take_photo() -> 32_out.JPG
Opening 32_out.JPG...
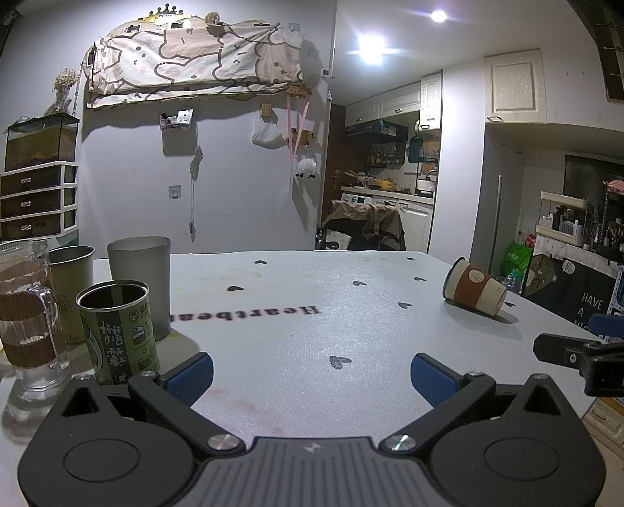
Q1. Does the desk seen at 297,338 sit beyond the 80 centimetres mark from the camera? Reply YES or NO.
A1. NO

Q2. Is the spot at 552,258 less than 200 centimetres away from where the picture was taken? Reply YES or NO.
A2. YES

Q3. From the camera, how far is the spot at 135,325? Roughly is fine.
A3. 22 centimetres

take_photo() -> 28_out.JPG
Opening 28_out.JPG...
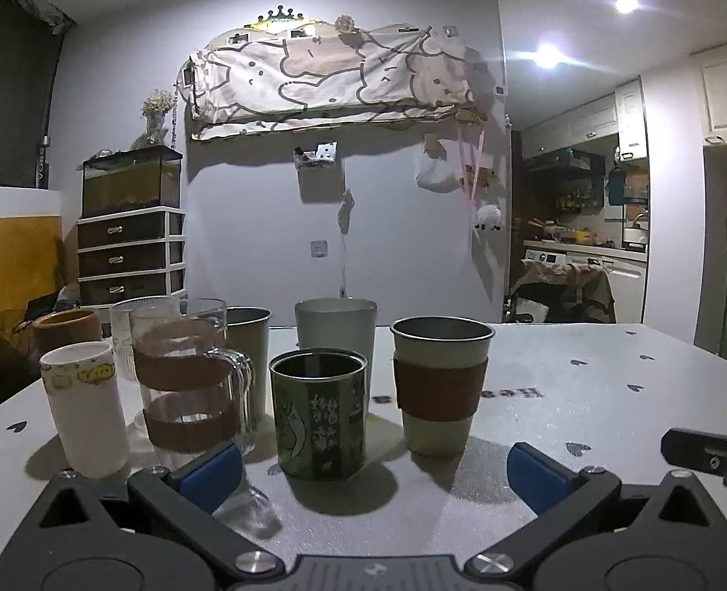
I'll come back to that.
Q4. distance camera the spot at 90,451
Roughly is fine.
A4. 25 centimetres

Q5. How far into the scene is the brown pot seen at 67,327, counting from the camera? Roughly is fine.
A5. 29 centimetres

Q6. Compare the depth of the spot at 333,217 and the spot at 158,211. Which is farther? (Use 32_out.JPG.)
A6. the spot at 333,217

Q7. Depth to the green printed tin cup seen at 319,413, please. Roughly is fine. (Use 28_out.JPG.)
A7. 27 centimetres

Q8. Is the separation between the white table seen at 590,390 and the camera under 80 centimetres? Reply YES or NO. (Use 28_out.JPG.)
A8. YES

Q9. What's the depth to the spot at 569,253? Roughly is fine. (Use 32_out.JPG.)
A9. 117 centimetres

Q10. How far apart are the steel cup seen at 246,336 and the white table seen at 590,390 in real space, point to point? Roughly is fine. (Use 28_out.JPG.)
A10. 41 centimetres

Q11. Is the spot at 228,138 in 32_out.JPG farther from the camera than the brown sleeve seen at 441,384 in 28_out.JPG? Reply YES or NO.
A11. YES

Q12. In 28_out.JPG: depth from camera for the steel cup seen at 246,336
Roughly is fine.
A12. 34 centimetres

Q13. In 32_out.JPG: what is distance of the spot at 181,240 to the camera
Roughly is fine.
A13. 124 centimetres

